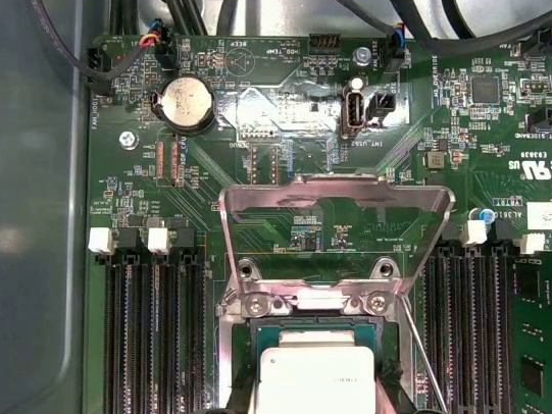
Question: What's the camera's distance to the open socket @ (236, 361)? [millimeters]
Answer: It's about 156 mm away.

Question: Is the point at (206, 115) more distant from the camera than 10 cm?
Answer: Yes

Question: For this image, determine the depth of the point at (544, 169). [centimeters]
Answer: 16.3 cm from the camera.

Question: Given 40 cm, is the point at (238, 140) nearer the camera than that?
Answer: Yes

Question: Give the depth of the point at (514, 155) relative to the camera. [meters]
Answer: That's 0.164 m.

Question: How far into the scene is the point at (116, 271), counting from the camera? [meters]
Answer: The camera is 0.156 m from the point at (116, 271).

